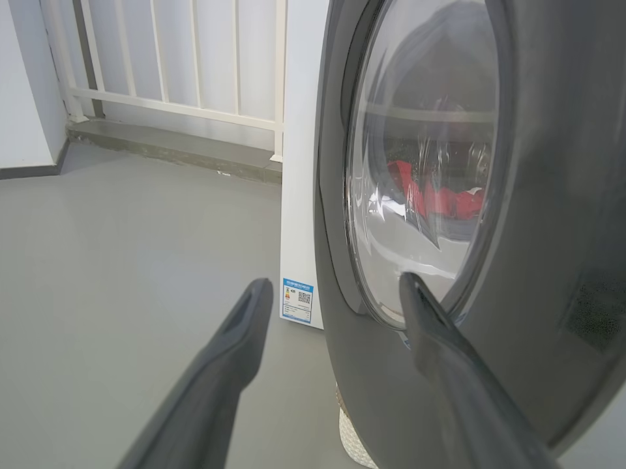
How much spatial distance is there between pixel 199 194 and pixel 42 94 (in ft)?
2.22

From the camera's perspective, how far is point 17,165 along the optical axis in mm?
1216

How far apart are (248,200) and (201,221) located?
0.20 m

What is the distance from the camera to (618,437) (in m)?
0.49

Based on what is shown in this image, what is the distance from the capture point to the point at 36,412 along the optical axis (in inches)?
19.89

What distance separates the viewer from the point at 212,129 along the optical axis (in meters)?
1.40

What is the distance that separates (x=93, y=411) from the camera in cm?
51.3

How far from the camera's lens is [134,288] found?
765 millimetres

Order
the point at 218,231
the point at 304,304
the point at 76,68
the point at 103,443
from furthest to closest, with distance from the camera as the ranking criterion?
the point at 76,68
the point at 218,231
the point at 304,304
the point at 103,443

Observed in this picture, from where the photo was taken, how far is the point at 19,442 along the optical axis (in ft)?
1.53

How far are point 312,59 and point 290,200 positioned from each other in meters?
0.22

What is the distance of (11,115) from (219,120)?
2.263ft

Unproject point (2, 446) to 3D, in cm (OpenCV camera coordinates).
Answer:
(-43.3, 29.7, 45.9)

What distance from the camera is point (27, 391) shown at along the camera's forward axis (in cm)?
53.4

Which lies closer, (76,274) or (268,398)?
(268,398)

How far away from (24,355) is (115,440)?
0.27m

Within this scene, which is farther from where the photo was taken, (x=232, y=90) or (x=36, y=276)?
(x=232, y=90)

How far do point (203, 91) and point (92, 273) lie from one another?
0.81m

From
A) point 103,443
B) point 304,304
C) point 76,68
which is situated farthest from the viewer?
point 76,68

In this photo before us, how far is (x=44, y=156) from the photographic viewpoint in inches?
48.47

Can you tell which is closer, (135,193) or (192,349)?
(192,349)

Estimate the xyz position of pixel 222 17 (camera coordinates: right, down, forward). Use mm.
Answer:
(-314, -755, 1101)

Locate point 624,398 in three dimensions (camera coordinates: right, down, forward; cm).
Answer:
(61.4, 32.7, 55.5)
